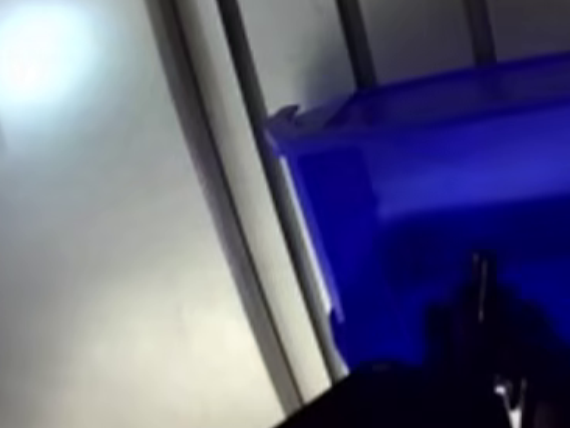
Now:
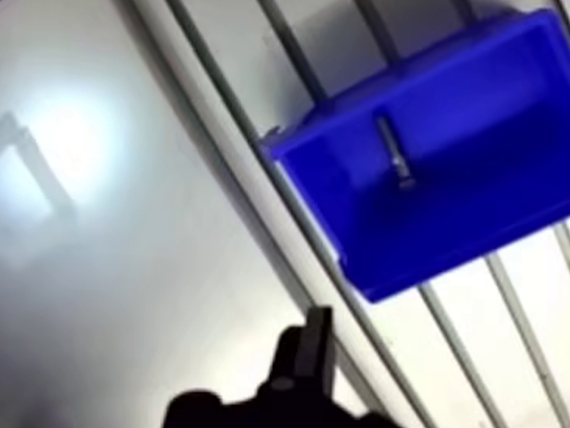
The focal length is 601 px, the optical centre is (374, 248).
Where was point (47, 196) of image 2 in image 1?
out of view
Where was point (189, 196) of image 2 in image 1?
[149, 168]
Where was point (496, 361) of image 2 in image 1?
out of view
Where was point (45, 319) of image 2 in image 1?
out of view
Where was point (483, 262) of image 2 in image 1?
hidden
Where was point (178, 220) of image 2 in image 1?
[128, 194]
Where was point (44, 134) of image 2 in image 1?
out of view
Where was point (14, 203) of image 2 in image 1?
out of view
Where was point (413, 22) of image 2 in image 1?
[528, 17]
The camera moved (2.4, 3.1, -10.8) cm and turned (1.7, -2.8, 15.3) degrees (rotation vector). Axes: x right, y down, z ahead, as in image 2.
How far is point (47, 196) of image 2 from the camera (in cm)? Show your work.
In image 1: out of view, so can't triangulate
Depth ≈ 37.6 cm
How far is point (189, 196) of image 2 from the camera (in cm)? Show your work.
In image 1: (149, 168)
Lens distortion: too large to triangulate
Depth ≈ 37.1 cm
